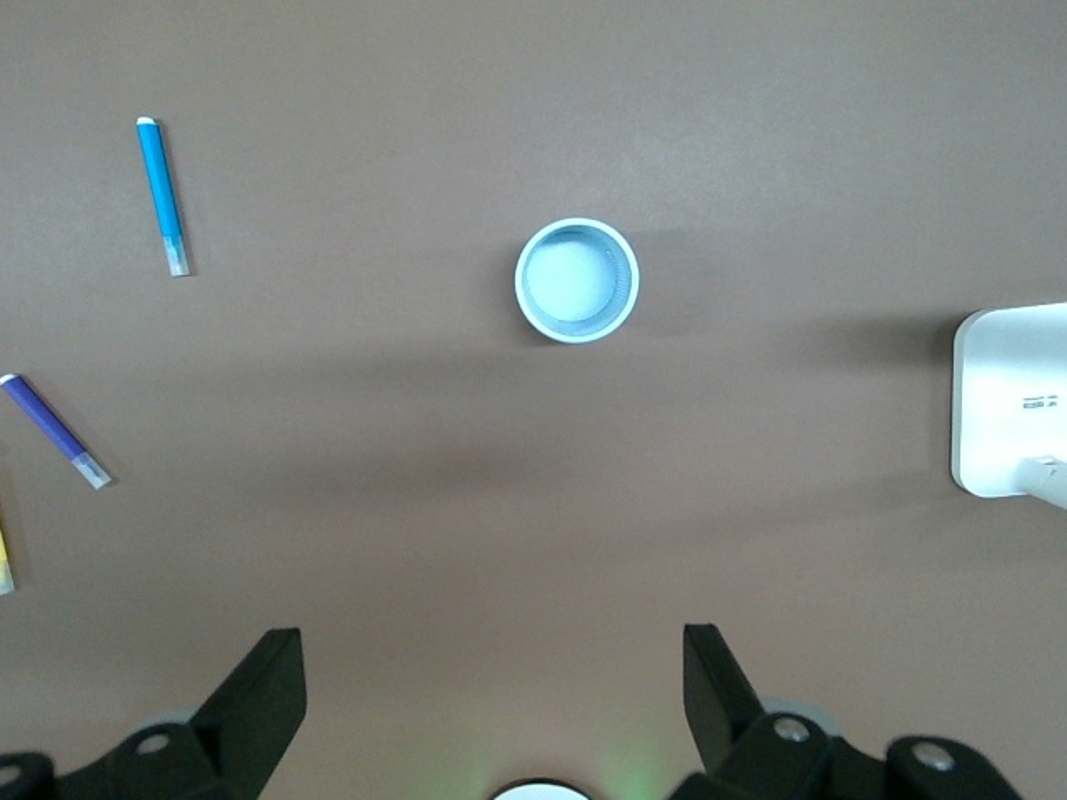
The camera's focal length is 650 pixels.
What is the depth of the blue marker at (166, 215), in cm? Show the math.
Physical span ≈ 13.1 cm
Edges: (146, 118), (179, 276)
Apparent span = √((179 - 146)² + (276 - 118)²) = 161 px
Distance = focal length · physical span / apparent span = 650 · 13.1 / 161 = 52.9 cm
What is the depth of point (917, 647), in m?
0.625
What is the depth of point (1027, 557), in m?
0.599
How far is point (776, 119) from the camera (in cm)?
52.4
